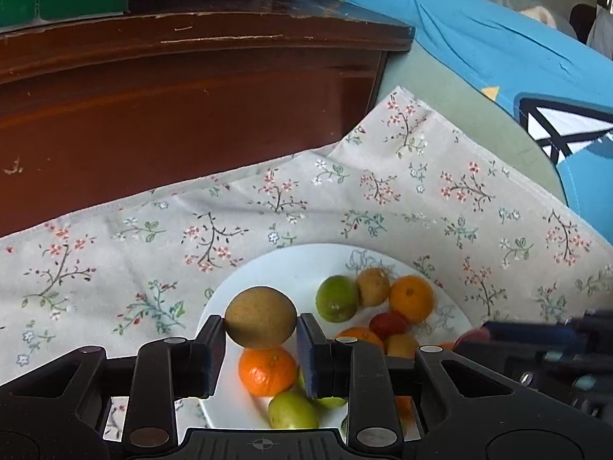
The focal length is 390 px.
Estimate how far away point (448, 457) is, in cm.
5.1
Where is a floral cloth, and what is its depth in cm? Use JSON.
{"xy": [125, 273], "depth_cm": 27.0}
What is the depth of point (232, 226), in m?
0.312
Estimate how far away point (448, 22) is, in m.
0.326
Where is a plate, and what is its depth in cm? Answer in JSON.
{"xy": [296, 271], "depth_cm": 28.5}
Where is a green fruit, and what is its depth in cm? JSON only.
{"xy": [336, 299], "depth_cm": 24.8}
